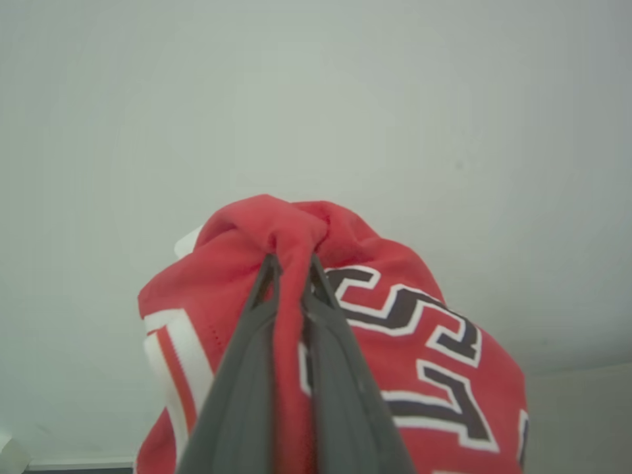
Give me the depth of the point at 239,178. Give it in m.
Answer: About 0.430 meters
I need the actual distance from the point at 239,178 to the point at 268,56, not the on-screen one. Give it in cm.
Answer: About 15.3 centimeters
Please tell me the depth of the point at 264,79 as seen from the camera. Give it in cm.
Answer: About 39.5 centimeters
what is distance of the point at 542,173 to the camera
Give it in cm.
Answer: About 45.9 centimeters
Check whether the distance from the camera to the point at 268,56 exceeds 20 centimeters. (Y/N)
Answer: Y
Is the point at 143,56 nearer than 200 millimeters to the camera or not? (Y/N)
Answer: N
